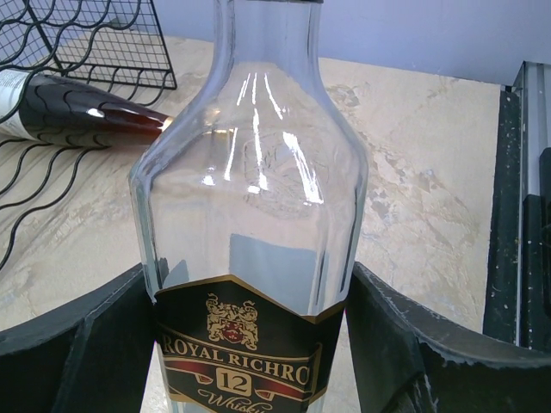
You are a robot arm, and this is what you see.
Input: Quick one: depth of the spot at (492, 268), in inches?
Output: Roughly 11.9 in.
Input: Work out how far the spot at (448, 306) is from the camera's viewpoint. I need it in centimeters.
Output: Roughly 28.1 cm.
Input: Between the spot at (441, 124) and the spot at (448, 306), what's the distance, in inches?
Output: Roughly 9.5 in.
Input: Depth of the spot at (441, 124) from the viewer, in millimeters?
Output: Roughly 438 mm.
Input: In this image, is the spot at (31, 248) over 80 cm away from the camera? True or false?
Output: False.
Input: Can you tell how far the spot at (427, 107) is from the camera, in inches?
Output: Roughly 18.2 in.
